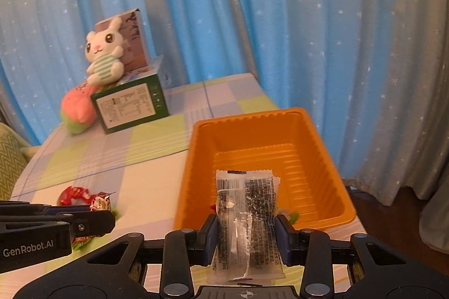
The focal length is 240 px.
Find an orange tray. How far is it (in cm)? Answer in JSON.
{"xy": [282, 140], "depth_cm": 47.0}
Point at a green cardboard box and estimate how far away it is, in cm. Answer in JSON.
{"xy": [133, 101], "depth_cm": 57.9}
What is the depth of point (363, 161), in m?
1.15
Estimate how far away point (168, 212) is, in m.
0.38
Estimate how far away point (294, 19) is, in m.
0.73
